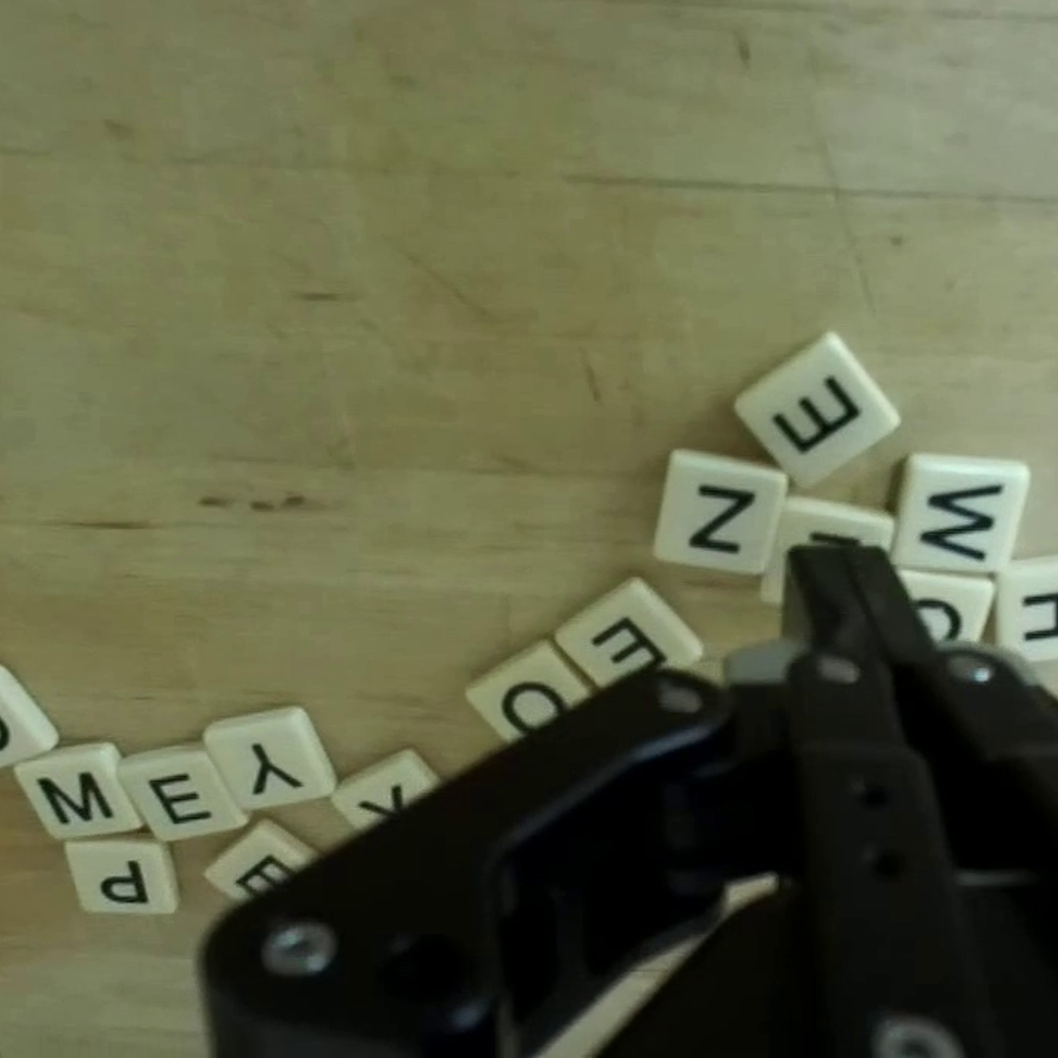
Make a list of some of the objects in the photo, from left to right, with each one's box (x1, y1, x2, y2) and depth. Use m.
white letter tile: [14, 743, 143, 839]; 0.210 m
white letter tile: [65, 839, 179, 915]; 0.220 m
white letter tile: [117, 745, 248, 842]; 0.209 m
white letter tile: [204, 706, 336, 810]; 0.204 m
white letter tile: [466, 642, 589, 742]; 0.196 m
white letter tile: [554, 578, 703, 688]; 0.190 m
white letter tile: [654, 449, 788, 575]; 0.178 m
white letter tile: [734, 333, 901, 486]; 0.170 m
white letter tile: [891, 453, 1030, 574]; 0.177 m

